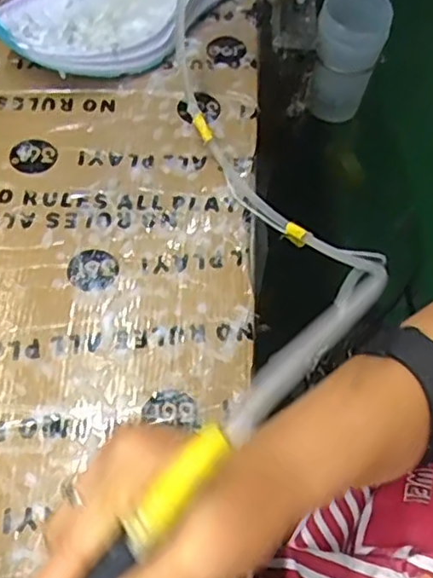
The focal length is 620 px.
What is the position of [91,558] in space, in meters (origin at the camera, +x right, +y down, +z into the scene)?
(-0.044, 0.096, 0.215)

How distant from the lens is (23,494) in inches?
13.98

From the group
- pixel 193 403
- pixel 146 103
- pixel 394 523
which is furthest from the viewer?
pixel 146 103

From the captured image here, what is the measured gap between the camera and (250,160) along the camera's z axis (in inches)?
19.28

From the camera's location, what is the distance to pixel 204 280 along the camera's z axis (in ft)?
1.428

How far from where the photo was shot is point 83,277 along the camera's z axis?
0.431m

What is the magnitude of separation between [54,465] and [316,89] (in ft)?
1.756

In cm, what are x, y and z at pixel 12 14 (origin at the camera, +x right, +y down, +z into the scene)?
(-15.8, -21.1, 51.5)

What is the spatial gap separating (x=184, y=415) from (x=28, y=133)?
260 millimetres

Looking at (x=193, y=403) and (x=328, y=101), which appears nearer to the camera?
(x=193, y=403)

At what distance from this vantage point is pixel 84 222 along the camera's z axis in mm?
455

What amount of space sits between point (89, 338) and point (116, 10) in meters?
0.295

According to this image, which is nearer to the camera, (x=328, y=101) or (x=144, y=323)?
(x=144, y=323)

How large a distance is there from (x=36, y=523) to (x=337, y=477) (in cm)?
19.0

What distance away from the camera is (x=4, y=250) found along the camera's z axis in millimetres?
441

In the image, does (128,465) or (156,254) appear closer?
(128,465)

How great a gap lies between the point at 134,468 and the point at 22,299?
0.230 m

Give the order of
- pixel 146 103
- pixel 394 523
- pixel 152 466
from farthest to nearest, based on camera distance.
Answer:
1. pixel 146 103
2. pixel 394 523
3. pixel 152 466

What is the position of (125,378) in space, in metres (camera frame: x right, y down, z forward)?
(-0.057, 0.057, 0.393)

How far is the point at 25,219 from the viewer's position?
455mm

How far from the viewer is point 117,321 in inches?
16.24

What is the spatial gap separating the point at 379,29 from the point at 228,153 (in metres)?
0.299

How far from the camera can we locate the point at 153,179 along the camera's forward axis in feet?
1.569
